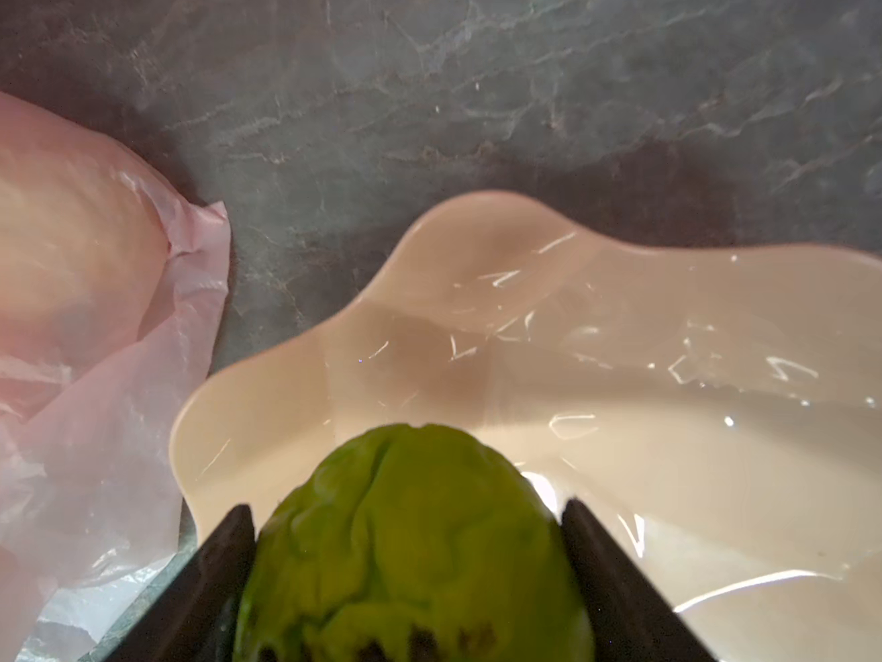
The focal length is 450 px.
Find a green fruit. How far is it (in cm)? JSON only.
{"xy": [414, 585], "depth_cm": 6.8}
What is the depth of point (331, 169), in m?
0.195
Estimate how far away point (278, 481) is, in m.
0.153
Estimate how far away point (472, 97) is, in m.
0.186
